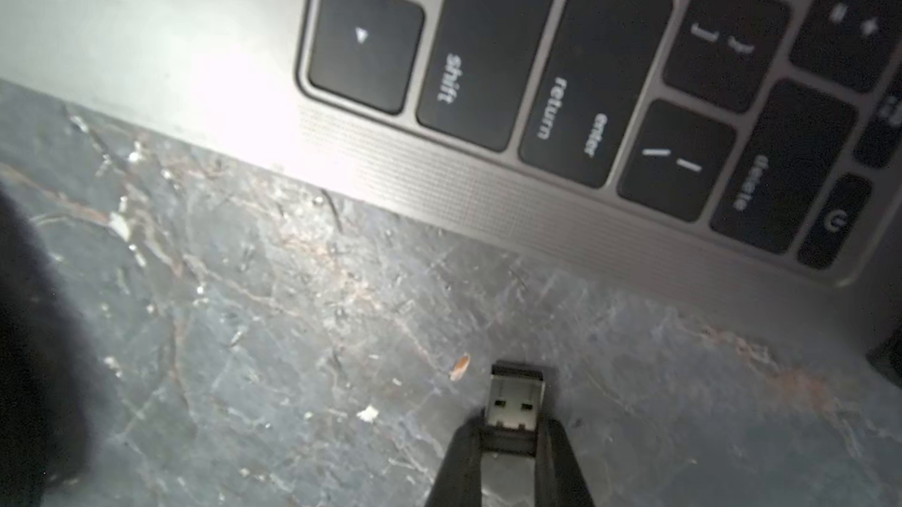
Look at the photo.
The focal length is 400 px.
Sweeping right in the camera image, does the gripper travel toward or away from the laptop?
away from
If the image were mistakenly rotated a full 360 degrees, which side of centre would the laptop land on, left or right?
left
